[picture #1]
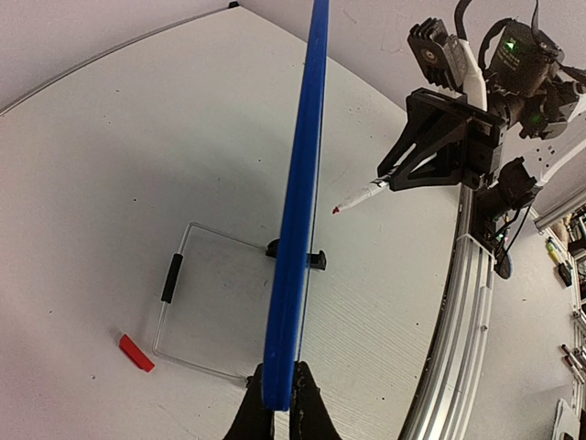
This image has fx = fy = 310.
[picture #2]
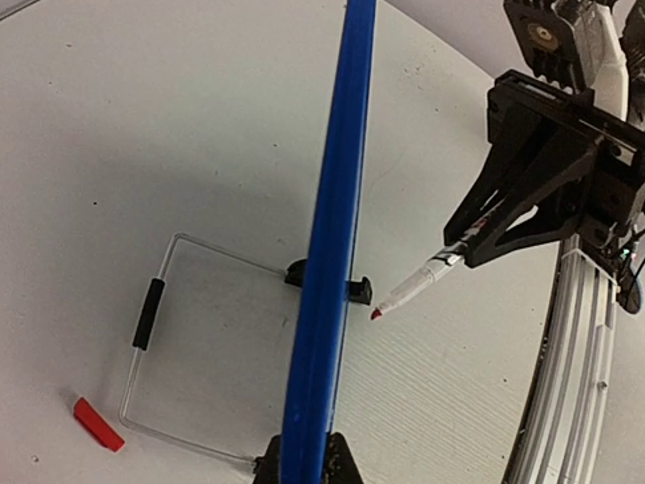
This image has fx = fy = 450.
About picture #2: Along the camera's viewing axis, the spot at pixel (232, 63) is 47.5 centimetres out.
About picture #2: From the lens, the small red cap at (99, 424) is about 26.1 centimetres away.
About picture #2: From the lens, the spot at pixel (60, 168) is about 34.1 centimetres away.
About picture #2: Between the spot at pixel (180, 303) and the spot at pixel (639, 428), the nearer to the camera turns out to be the spot at pixel (180, 303).
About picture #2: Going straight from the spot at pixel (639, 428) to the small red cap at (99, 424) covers 58.6 centimetres.
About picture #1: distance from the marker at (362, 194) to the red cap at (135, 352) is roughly 25.2 centimetres
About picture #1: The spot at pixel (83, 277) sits 27.7 centimetres from the camera.
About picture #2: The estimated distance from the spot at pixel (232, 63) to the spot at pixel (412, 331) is 34.5 centimetres.
